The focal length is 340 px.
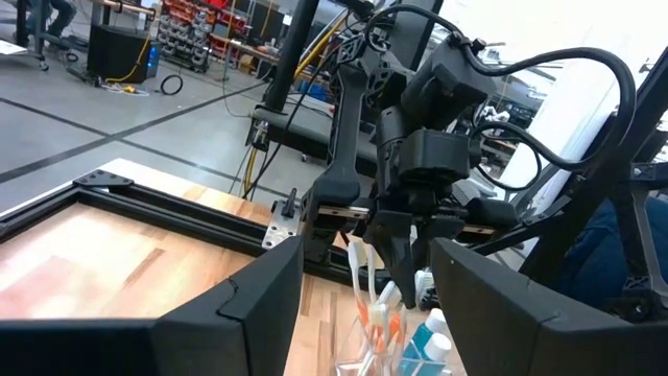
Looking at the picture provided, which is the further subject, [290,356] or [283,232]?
[283,232]

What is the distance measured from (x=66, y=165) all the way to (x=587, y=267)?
2.81m

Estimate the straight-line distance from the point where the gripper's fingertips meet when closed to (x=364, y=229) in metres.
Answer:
0.21

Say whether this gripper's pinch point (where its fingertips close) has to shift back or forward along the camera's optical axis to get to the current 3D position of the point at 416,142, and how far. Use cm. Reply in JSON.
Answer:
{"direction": "forward", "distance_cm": 15.4}

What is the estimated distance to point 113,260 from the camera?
42.0cm

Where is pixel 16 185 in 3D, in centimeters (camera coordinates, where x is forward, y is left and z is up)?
(173.9, 166.8, 3.0)

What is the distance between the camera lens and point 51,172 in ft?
6.40

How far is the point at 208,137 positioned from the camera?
3.35 m

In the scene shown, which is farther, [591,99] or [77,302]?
[591,99]

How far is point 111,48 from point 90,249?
4.00m

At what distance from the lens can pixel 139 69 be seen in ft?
12.39

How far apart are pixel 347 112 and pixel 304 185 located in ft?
8.69

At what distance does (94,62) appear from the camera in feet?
11.33

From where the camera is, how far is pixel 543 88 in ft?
12.28

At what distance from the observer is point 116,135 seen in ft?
8.77

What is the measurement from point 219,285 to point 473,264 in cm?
6.0

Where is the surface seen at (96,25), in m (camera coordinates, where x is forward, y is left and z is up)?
(3.350, 2.411, 1.659)

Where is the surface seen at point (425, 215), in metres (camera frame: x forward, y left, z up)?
(0.296, -0.077, -0.021)

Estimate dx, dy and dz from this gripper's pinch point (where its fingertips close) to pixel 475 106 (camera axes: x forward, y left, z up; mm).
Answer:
(182, -110, 93)

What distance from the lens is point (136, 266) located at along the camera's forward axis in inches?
16.76

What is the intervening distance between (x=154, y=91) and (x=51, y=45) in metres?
1.10

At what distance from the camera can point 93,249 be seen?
425 millimetres

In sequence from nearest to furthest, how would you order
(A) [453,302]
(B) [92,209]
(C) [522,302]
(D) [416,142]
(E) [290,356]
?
1. (C) [522,302]
2. (A) [453,302]
3. (D) [416,142]
4. (E) [290,356]
5. (B) [92,209]

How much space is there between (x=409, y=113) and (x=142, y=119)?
11.370 feet

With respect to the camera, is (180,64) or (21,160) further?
(180,64)

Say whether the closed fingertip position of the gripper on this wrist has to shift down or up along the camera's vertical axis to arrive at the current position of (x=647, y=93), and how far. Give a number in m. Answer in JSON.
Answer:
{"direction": "up", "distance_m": 0.151}

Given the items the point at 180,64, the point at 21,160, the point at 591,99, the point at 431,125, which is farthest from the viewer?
the point at 180,64
